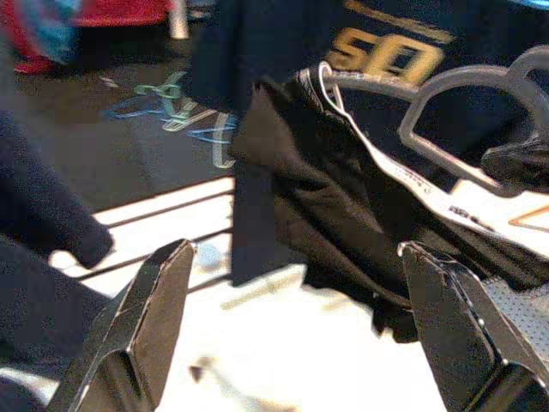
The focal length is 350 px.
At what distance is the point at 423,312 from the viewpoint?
0.097m

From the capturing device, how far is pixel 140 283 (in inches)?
3.24

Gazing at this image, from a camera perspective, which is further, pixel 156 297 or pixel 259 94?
pixel 259 94

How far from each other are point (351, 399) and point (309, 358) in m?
0.129

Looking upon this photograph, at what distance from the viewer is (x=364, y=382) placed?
83.5 cm

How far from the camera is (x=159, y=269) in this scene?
0.087m

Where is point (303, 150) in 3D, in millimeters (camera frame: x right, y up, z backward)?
(23, 48, -308)

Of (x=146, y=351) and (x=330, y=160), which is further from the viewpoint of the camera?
(x=330, y=160)

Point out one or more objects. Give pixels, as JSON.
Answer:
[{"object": "black garment", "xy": [343, 196]}]

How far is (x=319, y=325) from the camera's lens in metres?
0.905

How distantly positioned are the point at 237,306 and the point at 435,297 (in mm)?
861

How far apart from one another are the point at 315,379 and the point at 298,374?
4.2cm

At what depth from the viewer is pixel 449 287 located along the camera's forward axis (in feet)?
0.271

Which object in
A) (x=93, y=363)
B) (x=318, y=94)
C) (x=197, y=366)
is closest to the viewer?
(x=93, y=363)

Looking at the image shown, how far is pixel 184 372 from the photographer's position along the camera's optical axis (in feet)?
2.613

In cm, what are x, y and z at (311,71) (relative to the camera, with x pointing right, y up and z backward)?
(2.7, 10.7, -27.8)

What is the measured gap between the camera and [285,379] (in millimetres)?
817

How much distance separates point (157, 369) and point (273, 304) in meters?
0.873
